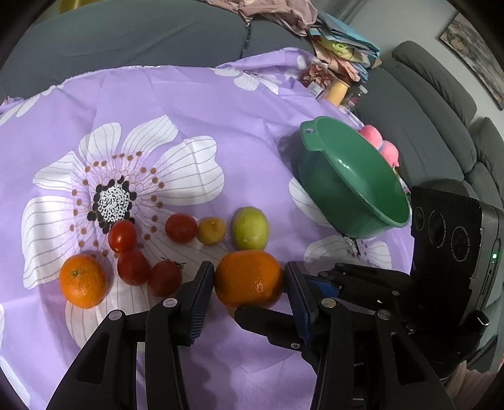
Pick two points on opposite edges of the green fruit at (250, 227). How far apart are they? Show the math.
Actual span: about 3.6 cm
Endpoints: (229, 228), (269, 227)
Apparent span = sqrt((269 - 229)^2 + (228 - 227)^2) = 40 px
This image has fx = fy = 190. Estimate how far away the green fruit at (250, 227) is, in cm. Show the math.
Distance = focal length * actual span / apparent span = 190 * 3.6 / 40 = 17.1 cm
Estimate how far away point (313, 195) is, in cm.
23.2
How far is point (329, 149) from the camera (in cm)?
31.3
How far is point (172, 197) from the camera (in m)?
0.177
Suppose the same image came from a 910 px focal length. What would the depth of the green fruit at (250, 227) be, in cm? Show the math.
Distance = focal length * actual span / apparent span = 910 * 3.6 / 40 = 81.9 cm
